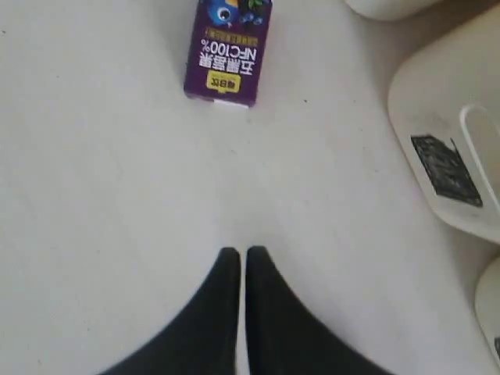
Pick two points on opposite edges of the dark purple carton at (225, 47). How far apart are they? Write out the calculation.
Physical size ≈ 4.9 cm
Edge pixels: (191, 42), (263, 54)
Apparent size = √((263 - 191)² + (54 - 42)²) = 73 px
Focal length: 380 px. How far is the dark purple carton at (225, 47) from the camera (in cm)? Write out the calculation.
Depth = focal length × physical size / apparent size = 380 × 4.9 / 73 = 25.5 cm
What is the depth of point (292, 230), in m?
0.303
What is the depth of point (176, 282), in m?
0.292
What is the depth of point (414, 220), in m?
0.316
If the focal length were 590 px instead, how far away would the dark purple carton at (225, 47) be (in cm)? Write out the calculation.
Depth = focal length × physical size / apparent size = 590 × 4.9 / 73 = 39.6 cm
